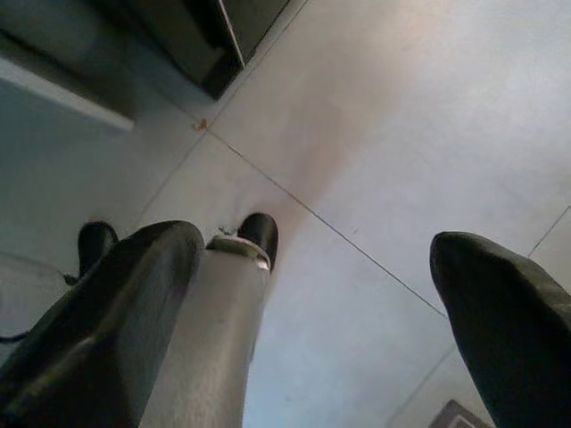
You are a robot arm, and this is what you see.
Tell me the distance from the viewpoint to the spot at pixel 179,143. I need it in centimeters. 64.0 cm
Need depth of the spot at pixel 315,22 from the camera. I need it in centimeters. 60.1 cm
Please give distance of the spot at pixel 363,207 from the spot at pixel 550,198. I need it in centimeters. 31.5 cm
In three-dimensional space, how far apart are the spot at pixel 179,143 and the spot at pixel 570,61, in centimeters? 68.7 cm
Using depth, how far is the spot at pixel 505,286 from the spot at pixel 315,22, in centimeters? 62.3 cm
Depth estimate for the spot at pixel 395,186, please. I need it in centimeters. 61.2 cm
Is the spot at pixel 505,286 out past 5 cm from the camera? yes
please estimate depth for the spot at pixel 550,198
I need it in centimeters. 60.8 cm
